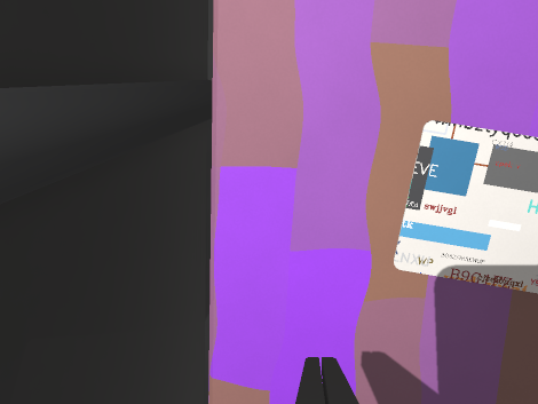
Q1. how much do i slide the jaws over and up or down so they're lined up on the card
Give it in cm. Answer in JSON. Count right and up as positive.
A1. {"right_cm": 7.5, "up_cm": 2.7}

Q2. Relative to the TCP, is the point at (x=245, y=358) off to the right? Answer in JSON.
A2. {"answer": false}

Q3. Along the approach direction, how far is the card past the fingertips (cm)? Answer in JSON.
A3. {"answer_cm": 3.8}

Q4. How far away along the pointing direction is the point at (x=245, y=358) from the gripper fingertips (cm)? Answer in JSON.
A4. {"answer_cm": 4.5}

